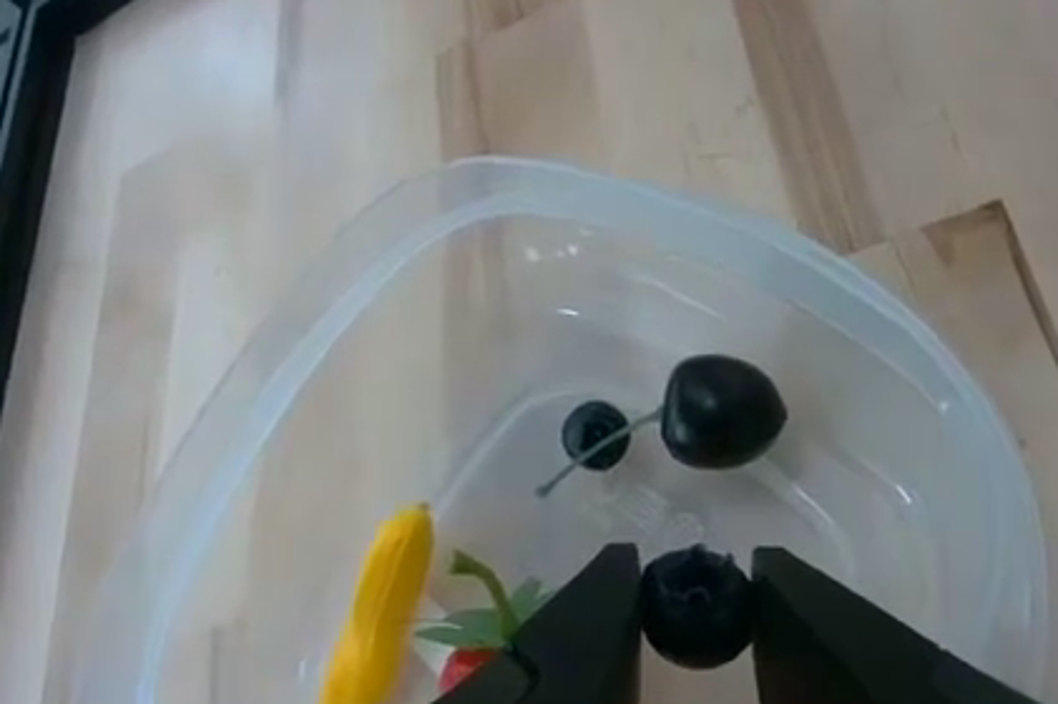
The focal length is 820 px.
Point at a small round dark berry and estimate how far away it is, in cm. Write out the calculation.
Location: (697, 594)
Edges: (697, 544), (697, 670)
Apparent size = 670 - 544 = 126 px
True size ~ 1.5 cm
Depth = focal length * true size / apparent size = 820 * 1.5 / 126 = 9.8 cm
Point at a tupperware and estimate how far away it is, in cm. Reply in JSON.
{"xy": [564, 305], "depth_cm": 21.6}
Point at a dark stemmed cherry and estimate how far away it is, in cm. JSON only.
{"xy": [722, 411], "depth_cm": 16.2}
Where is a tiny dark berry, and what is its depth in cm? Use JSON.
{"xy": [596, 436], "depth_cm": 18.5}
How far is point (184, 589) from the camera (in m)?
0.242
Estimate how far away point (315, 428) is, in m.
0.241
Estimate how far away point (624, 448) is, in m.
0.185
